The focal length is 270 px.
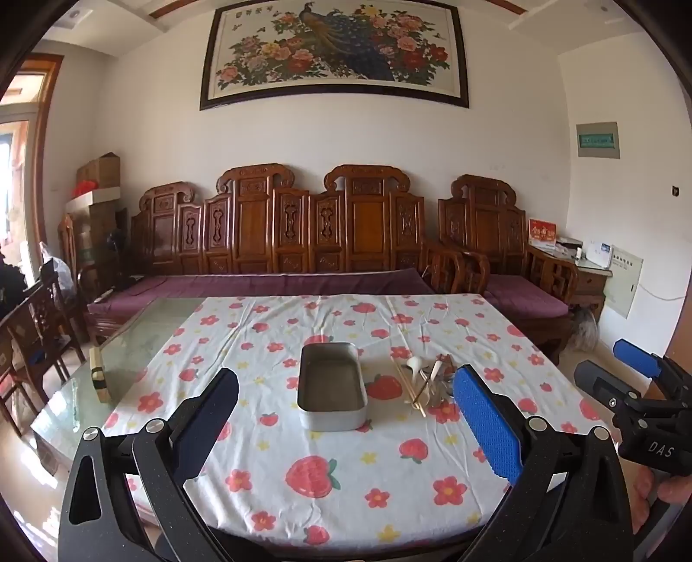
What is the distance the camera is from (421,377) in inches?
21.81

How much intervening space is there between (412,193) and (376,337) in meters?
1.177

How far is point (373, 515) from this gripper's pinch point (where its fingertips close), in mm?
307

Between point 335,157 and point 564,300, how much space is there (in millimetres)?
1624

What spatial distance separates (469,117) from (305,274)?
1509 millimetres

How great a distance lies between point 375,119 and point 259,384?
158.4 cm

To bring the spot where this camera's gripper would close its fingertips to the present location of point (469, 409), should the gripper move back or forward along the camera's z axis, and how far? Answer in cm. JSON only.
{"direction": "back", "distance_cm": 3.6}

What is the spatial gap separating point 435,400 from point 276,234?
1.339m

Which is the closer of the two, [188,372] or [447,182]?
[188,372]

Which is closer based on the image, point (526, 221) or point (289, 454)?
point (289, 454)

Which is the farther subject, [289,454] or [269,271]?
[269,271]

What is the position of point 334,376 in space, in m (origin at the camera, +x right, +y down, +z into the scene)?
(-0.024, 0.179, 0.563)

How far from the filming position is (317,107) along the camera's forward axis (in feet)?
4.426

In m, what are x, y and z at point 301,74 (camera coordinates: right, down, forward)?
(-0.277, -1.388, 1.233)

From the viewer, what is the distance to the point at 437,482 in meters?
0.314

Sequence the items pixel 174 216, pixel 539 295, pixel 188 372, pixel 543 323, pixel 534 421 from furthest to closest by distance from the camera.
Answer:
1. pixel 174 216
2. pixel 539 295
3. pixel 543 323
4. pixel 188 372
5. pixel 534 421

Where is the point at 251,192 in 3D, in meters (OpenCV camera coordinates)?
(-0.579, -0.631, 1.487)

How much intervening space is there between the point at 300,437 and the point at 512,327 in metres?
0.716

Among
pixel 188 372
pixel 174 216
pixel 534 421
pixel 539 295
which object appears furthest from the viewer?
pixel 174 216

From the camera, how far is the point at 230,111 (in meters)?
1.319

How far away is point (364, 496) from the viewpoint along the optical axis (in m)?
0.301

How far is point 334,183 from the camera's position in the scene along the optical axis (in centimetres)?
149.6

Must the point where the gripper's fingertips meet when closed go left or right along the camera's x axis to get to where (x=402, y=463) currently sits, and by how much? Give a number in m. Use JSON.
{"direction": "right", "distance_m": 0.091}

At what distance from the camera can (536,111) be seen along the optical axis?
1.276 metres

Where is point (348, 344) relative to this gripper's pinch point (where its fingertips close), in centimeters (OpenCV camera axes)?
(0.7, 7.7, 45.8)

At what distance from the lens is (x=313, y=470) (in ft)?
1.128

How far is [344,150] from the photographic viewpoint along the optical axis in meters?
1.459
